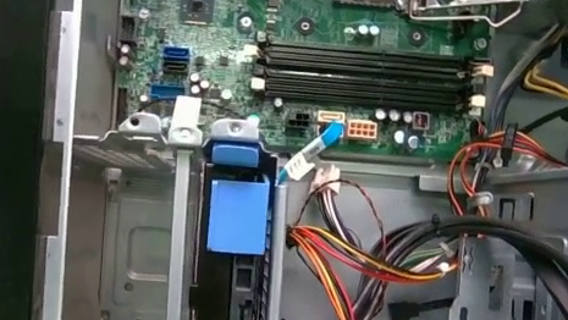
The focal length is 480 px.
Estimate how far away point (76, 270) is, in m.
0.257
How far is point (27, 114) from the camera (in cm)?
15.7
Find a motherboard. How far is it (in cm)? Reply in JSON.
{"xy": [276, 17], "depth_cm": 31.5}
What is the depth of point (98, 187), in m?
0.300
